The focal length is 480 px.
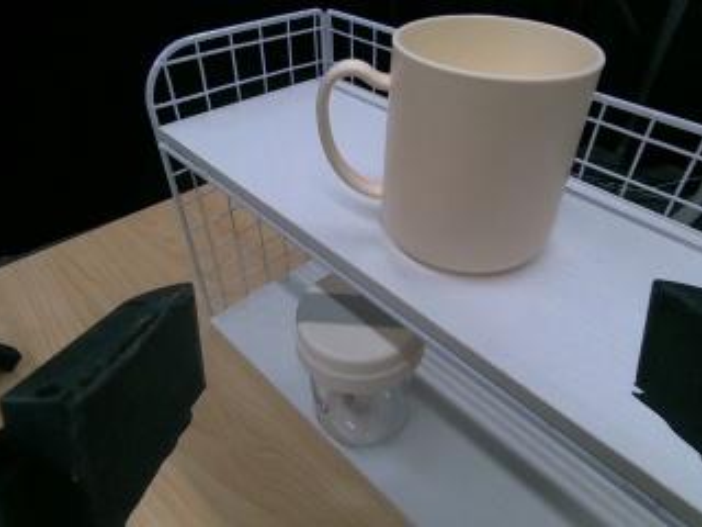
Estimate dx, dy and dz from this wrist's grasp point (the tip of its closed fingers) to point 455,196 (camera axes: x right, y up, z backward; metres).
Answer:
(0.026, 0.035, -0.074)

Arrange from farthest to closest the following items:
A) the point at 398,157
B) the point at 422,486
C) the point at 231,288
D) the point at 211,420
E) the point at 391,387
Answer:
the point at 231,288 → the point at 211,420 → the point at 422,486 → the point at 391,387 → the point at 398,157

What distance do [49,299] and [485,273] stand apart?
45.6 centimetres

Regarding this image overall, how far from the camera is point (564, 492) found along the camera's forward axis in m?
0.32

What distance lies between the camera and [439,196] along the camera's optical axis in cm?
18.9

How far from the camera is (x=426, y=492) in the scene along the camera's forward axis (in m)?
0.32

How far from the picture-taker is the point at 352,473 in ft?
1.15

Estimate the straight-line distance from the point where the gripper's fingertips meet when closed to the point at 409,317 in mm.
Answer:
96

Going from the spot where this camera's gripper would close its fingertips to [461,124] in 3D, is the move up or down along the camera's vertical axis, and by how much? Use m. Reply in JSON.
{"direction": "up", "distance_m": 0.058}

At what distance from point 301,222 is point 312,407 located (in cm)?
18.5

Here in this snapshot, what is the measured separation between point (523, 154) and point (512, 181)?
11 millimetres

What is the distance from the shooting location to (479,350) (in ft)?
0.60

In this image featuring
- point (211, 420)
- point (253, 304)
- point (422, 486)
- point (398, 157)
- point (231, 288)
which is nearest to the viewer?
point (398, 157)

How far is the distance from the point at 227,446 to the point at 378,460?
0.385 feet

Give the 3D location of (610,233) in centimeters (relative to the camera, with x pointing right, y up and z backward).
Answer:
(13.5, 1.5, -23.9)

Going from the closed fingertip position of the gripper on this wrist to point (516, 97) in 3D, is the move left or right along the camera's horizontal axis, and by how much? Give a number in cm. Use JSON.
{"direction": "right", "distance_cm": 4.0}

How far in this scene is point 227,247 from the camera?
54.7 cm

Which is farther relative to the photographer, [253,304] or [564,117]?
[253,304]

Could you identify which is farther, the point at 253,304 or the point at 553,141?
the point at 253,304

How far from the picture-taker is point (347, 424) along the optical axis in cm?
32.3

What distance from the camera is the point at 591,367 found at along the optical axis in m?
0.18

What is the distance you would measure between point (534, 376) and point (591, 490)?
0.685ft

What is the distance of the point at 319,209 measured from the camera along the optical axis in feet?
0.83

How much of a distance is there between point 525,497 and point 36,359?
1.384 feet

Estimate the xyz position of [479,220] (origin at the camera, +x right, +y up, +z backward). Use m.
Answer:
(0.052, 0.017, -0.190)

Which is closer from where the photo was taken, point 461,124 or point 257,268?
point 461,124

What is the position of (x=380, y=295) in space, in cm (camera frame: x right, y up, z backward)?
(1.4, -1.4, -21.5)
